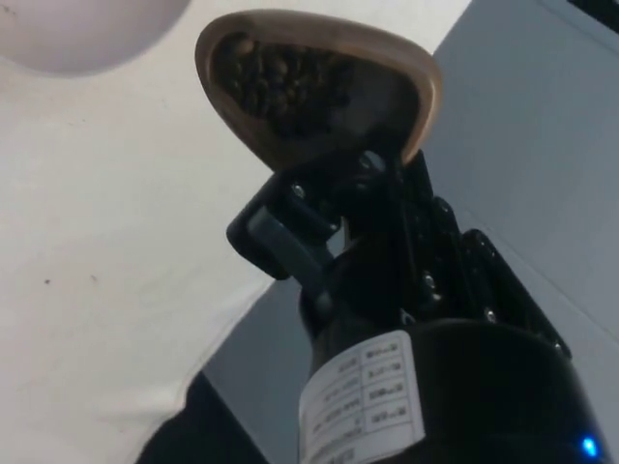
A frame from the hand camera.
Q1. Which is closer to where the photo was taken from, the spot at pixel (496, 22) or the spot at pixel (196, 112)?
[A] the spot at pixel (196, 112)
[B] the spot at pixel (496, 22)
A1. A

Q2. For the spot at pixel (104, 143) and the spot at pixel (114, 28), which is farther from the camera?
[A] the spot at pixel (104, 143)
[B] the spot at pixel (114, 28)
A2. A

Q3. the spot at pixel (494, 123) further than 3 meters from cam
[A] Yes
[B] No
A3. B

